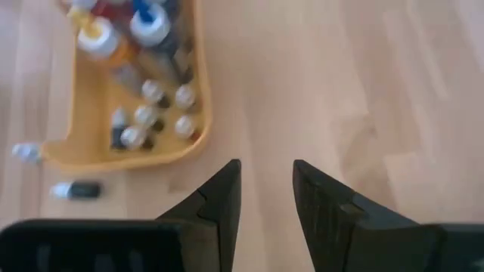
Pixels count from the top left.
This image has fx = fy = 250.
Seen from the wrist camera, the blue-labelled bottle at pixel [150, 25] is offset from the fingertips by 87 mm left.
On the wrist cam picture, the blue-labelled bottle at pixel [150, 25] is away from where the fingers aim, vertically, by 71 mm up.
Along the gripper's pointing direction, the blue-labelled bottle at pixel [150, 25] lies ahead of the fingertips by 127 mm.
